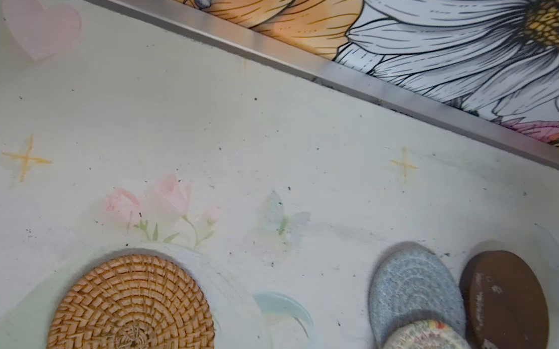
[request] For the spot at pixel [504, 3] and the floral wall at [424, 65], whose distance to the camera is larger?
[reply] The floral wall at [424, 65]
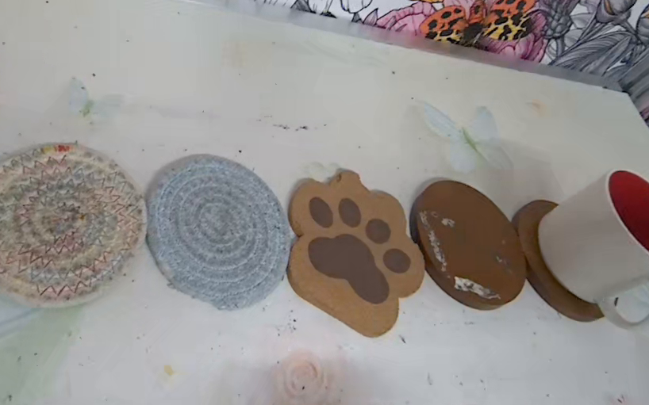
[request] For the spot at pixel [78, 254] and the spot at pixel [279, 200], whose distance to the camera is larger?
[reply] The spot at pixel [279, 200]
